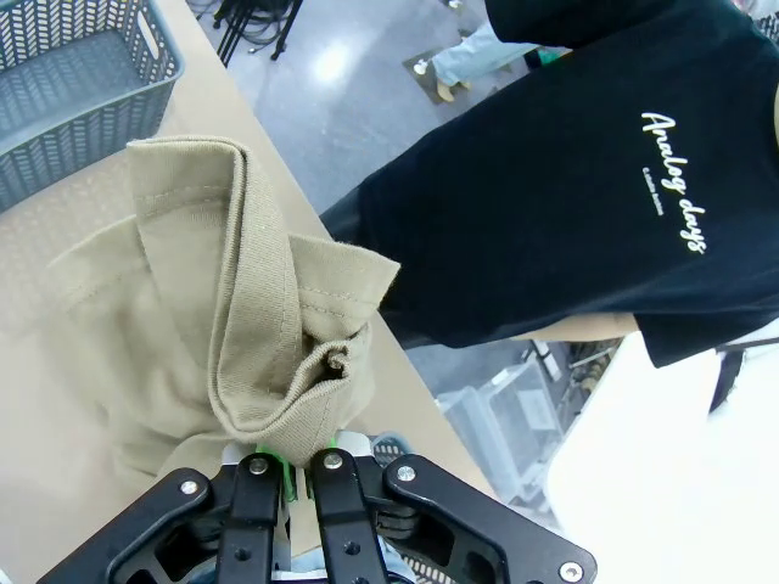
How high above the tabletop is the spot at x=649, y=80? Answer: Its height is 40.8 cm.
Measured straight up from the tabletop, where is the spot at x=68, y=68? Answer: Its height is 0.0 cm.
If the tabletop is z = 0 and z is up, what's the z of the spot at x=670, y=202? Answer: It's 38.0 cm up.
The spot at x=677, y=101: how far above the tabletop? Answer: Its height is 42.4 cm.
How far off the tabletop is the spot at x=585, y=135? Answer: It's 32.5 cm up.
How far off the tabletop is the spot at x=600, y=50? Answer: It's 37.4 cm up.
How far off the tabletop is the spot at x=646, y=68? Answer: Its height is 41.1 cm.
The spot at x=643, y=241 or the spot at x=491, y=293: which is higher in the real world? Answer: The spot at x=643, y=241 is higher.
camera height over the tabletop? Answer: It's 51.1 cm up.
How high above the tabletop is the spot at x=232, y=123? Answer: Its height is 0.0 cm.
